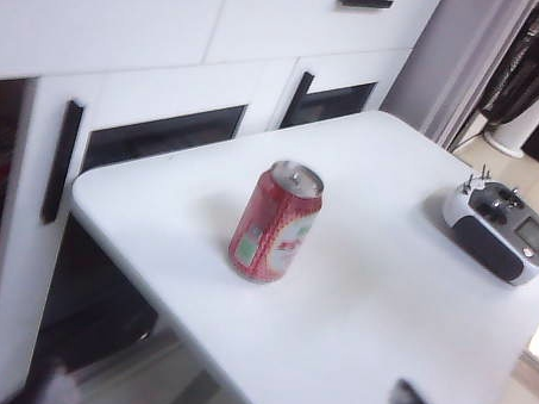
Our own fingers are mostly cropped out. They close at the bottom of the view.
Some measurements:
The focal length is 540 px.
Operator: Distance from the end of the fingers to the red metal can, please. In m, please.
Robot: 0.393 meters
